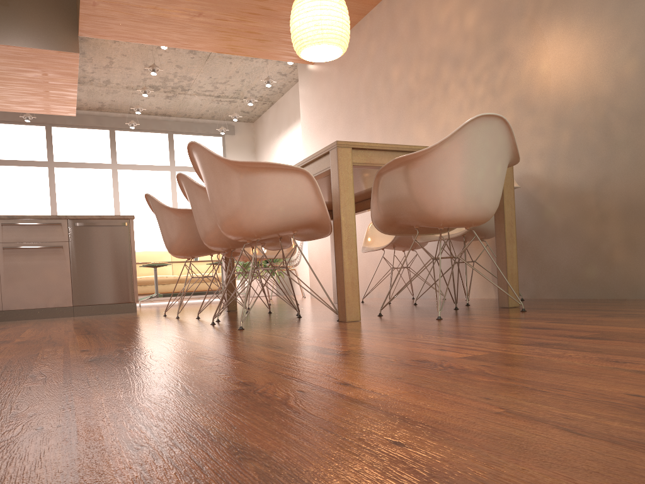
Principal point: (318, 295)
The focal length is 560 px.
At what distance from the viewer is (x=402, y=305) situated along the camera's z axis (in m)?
3.79

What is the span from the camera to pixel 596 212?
326cm

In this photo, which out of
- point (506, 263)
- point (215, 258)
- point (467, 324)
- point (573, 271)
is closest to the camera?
point (467, 324)

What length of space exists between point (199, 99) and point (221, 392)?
9.36 metres

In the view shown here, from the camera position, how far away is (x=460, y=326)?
1.99 metres

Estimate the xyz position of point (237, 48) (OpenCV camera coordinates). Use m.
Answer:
(-0.88, -2.71, 6.08)

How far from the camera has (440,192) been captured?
2.43 metres

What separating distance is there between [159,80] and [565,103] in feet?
22.2

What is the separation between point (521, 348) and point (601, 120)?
2451mm

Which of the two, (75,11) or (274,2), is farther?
(75,11)

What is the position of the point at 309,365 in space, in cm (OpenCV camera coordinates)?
(-2, 16, 124)

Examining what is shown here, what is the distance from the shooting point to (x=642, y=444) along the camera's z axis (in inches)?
22.5

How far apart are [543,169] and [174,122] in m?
8.21

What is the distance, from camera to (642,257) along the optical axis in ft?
9.92

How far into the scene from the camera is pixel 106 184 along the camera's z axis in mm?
9831

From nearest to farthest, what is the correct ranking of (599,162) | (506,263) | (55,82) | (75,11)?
(506,263), (599,162), (75,11), (55,82)

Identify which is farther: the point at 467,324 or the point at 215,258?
the point at 215,258

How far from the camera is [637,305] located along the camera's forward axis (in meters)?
2.54

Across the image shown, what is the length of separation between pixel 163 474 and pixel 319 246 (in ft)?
20.7

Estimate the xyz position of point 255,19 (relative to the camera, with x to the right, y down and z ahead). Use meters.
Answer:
(-0.62, -2.71, 5.46)

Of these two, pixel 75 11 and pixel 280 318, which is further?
pixel 75 11

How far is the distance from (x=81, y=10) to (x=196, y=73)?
10.8ft

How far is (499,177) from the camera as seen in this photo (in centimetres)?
251
